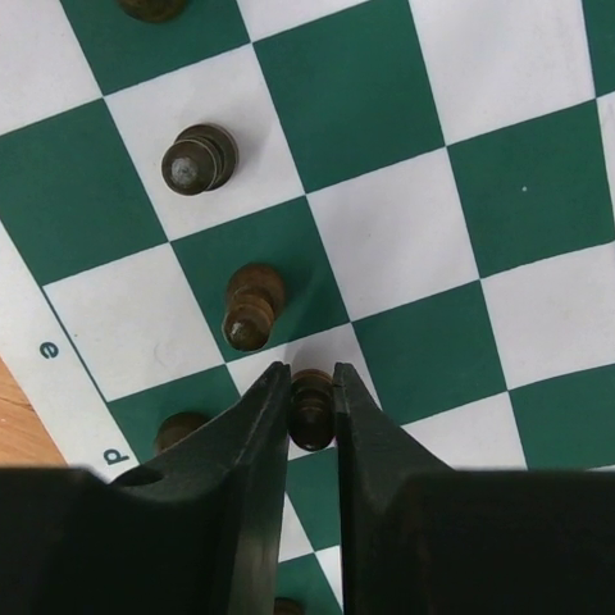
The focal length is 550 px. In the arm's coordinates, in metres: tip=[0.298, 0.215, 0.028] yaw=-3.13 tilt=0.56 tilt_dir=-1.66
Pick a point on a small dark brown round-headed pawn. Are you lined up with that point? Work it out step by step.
Small dark brown round-headed pawn: pixel (254, 288)
Spot straight below the gripper: (311, 377)
Error right in the image ≈ -0.014 m
Error up in the image ≈ 0.025 m
Image right, in the arm's axes = (cos(yaw), sin(yaw)) = (cos(-3.13), sin(-3.13)) = (-1.000, -0.012)
Image up, in the arm's axes = (-sin(yaw), cos(yaw)) = (0.012, -1.000)
Move = error right · image right + error up · image up = -0.014 · (-1.000, -0.012) + 0.025 · (0.012, -1.000) = (0.014, -0.025) m
Goal = tip + move = (0.298, 0.215) + (0.014, -0.025) = (0.312, 0.190) m
Length of the move = √(0.014² + (-0.025)²) = 0.029 m
Lined up (within 0.02 m)? 0.029 ≥ 0.02, so no
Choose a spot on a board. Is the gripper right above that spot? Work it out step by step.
Board: pixel (552, 192)
Spot straight below the gripper: (311, 377)
Error right in the image ≈ 0.064 m
Error up in the image ≈ 0.047 m
Image right, in the arm's axes = (cos(yaw), sin(yaw)) = (cos(-3.13), sin(-3.13)) = (-1.000, -0.012)
Image up, in the arm's axes = (-sin(yaw), cos(yaw)) = (0.012, -1.000)
Move = error right · image right + error up · image up = 0.064 · (-1.000, -0.012) + 0.047 · (0.012, -1.000) = (-0.063, -0.048) m
Goal = tip + move = (0.298, 0.215) + (-0.063, -0.048) = (0.235, 0.167) m
Length of the move = √((-0.063)² + (-0.048)²) = 0.079 m
Lined up (within 0.02 m)? 0.079 ≥ 0.02, so no
